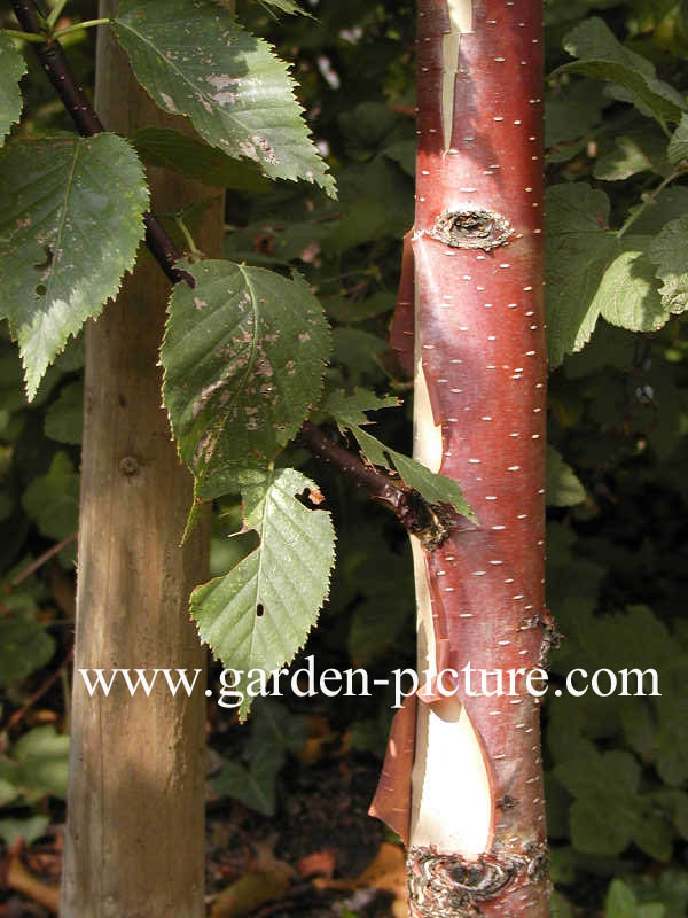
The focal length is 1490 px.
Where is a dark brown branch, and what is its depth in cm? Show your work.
Location: (382, 489)
Opposite edges: (302, 428), (446, 536)
Span in the image = √((446 - 302)² + (536 - 428)²) = 180 px
Real span ≈ 6.0 cm
Distance = focal length · real span / span in the image = 1490 · 6.0 / 180 = 49.7 cm
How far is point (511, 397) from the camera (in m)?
0.511
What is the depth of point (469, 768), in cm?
51.4
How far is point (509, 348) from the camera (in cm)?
50.9
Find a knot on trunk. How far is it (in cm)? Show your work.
Location: (471, 228)
Opposite edges: (432, 227), (510, 230)
Span in the image = √((510 - 432)² + (230 - 227)²) = 78 px
Real span ≈ 2.6 cm
Distance = focal length · real span / span in the image = 1490 · 2.6 / 78 = 49.7 cm
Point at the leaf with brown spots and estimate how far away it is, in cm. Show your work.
Location: (241, 367)
Opposite edges: (216, 496), (259, 269)
Span in the image = √((259 - 216)² + (496 - 269)²) = 231 px
Real span ≈ 7.3 cm
Distance = focal length · real span / span in the image = 1490 · 7.3 / 231 = 47.1 cm
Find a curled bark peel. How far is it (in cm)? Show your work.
Location: (405, 311)
Opposite edges: (404, 370), (407, 233)
Span in the image = √((407 - 404)² + (370 - 233)²) = 137 px
Real span ≈ 4.8 cm
Distance = focal length · real span / span in the image = 1490 · 4.8 / 137 = 52.2 cm
